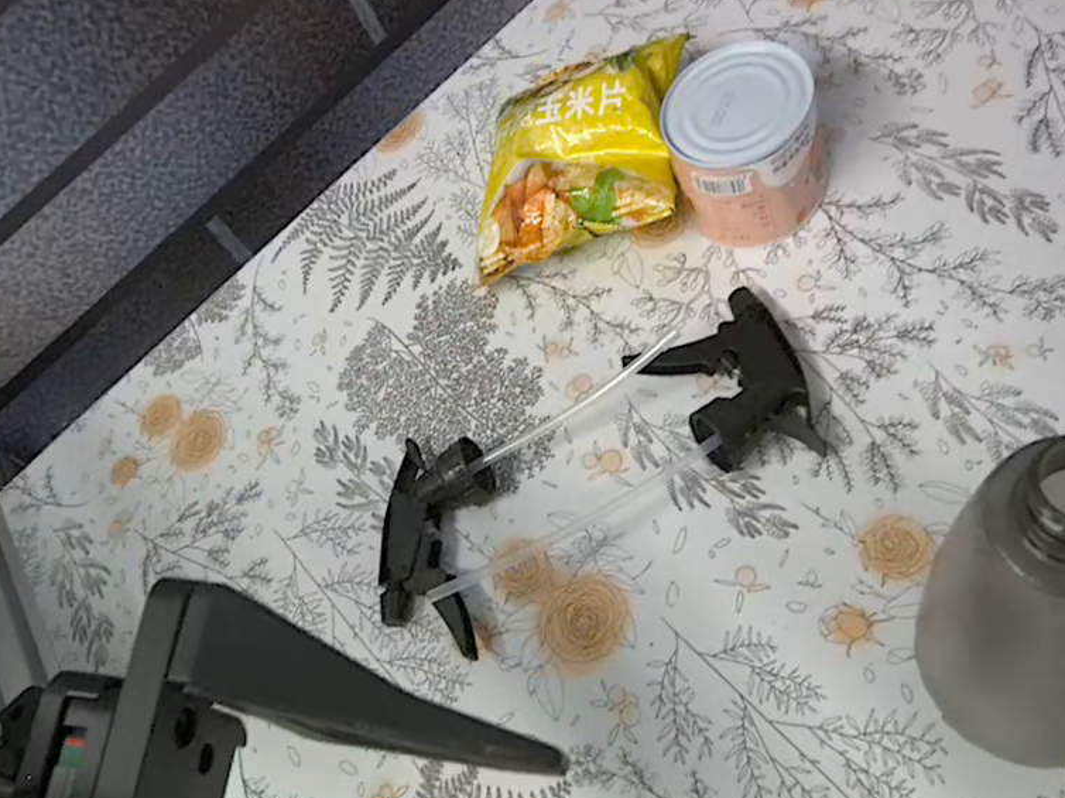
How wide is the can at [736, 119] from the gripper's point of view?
Close to 70 millimeters.
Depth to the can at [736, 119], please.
460 millimeters, roughly.
